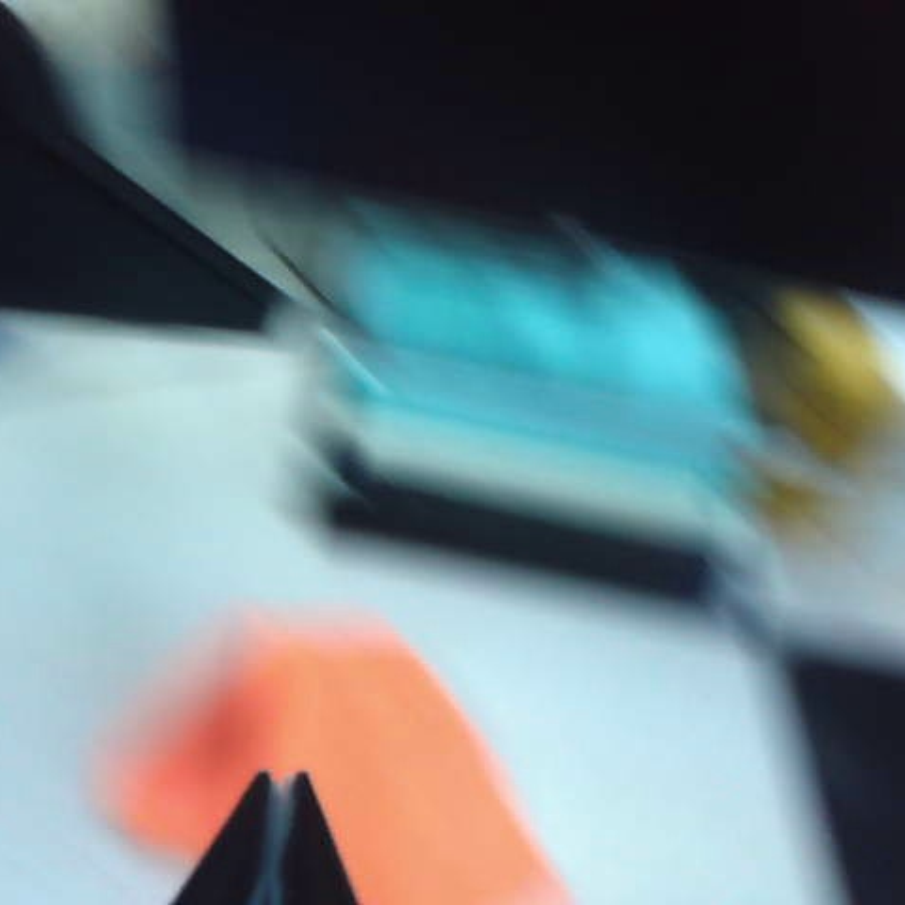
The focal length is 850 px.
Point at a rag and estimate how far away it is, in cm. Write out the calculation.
Location: (349, 736)
Endpoints: (130, 744), (507, 779)
Apparent span = √((507 − 130)² + (779 − 744)²) = 379 px
Physical span ≈ 21.4 cm
Depth = focal length × physical span ÷ apparent span = 850 × 21.4 ÷ 379 = 48.0 cm
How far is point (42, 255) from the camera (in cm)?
17.1
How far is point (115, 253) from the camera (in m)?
0.176
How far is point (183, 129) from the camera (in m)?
0.493
